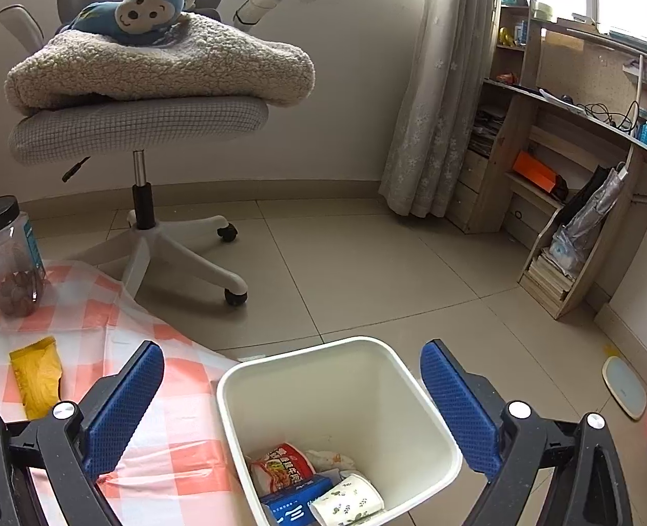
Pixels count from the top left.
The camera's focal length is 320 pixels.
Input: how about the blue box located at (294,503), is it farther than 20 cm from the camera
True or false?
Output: true
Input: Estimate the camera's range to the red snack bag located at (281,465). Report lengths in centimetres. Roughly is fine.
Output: 43
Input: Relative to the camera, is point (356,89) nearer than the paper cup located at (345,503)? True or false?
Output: false
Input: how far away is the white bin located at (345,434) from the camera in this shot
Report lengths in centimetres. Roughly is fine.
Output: 48
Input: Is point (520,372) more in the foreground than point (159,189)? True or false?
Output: true
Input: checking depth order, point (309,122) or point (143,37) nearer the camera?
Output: point (143,37)
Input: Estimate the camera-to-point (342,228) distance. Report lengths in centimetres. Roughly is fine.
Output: 122
